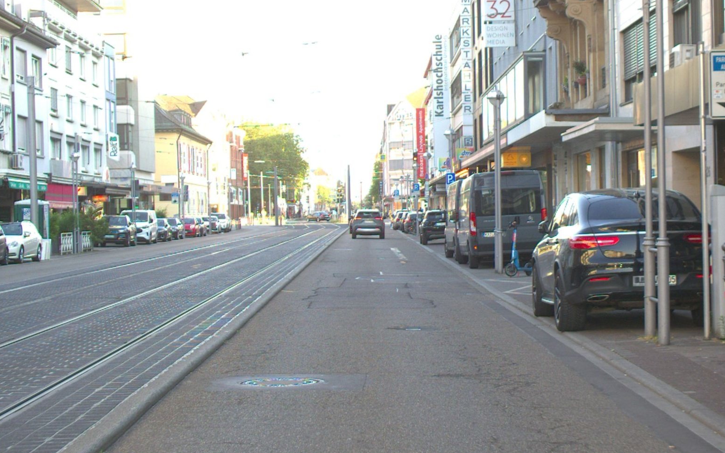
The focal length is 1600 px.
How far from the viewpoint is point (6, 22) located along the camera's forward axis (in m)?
71.1

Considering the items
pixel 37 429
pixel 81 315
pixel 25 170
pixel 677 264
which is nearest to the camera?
pixel 37 429

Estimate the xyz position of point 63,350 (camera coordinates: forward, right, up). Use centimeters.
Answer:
(1699, -317, -131)

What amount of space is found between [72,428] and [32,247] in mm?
46123

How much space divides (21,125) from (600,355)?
60.2m

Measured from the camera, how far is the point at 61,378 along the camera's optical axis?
14.2 metres

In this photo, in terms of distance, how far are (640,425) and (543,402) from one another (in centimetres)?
136

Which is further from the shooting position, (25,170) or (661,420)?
(25,170)

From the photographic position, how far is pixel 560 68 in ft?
185

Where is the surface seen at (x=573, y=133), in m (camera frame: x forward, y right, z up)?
(47.05, 6.19, 2.72)

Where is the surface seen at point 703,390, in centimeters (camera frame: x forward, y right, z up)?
(1334, 284, -136)

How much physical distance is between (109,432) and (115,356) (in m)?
6.24

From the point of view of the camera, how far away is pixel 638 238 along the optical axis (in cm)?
1863

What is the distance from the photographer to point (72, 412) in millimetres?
11692

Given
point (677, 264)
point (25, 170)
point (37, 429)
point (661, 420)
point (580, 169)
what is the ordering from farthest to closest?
point (25, 170) > point (580, 169) > point (677, 264) > point (661, 420) > point (37, 429)

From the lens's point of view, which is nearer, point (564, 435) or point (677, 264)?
point (564, 435)

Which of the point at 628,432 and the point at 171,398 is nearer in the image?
the point at 628,432

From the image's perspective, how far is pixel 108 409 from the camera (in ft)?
38.1

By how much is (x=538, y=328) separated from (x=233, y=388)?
750 centimetres

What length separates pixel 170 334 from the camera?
62.7 ft

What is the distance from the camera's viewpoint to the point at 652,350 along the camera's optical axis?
16849mm

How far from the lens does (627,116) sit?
41996mm

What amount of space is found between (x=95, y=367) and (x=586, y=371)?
471 centimetres
